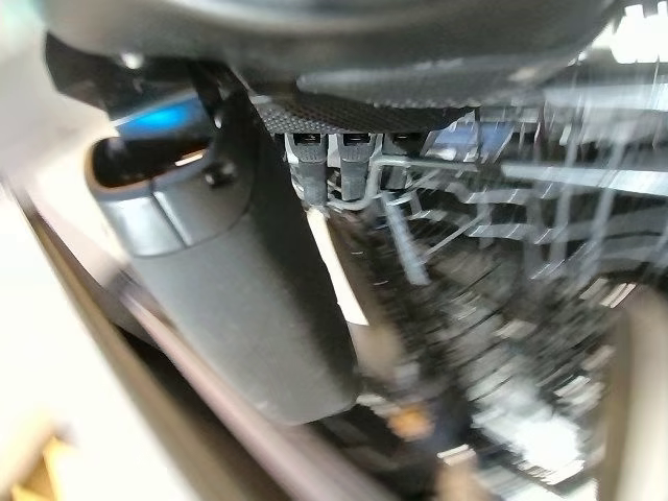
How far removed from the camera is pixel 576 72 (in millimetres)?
141

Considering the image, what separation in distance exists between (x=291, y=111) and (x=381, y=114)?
0.019m

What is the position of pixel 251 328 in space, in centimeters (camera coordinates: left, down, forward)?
(1.7, 1.4, 6.6)

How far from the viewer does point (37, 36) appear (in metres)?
0.158

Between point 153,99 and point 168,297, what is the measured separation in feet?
0.117

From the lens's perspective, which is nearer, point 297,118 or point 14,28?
point 297,118

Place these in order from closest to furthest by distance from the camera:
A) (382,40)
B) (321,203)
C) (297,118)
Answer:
1. (382,40)
2. (297,118)
3. (321,203)

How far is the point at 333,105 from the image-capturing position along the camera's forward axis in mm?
62

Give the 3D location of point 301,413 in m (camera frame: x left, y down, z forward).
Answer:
(0.009, 0.043, 0.089)

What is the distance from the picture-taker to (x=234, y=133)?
50 mm

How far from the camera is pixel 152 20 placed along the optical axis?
4.0 cm

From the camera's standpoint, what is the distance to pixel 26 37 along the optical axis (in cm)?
15.7

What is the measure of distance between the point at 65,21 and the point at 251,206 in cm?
3.3

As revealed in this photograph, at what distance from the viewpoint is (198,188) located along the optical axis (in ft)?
0.157

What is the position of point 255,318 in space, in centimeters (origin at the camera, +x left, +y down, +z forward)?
(1.6, 1.2, 6.4)

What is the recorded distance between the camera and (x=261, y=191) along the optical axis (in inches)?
2.12

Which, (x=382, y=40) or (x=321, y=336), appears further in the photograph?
(x=321, y=336)

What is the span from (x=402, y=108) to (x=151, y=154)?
0.047 metres

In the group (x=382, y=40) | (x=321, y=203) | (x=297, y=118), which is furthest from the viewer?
(x=321, y=203)

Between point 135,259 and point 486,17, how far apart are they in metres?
0.069

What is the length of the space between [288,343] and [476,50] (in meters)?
0.063

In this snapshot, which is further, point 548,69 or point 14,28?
point 14,28

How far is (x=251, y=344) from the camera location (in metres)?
0.068
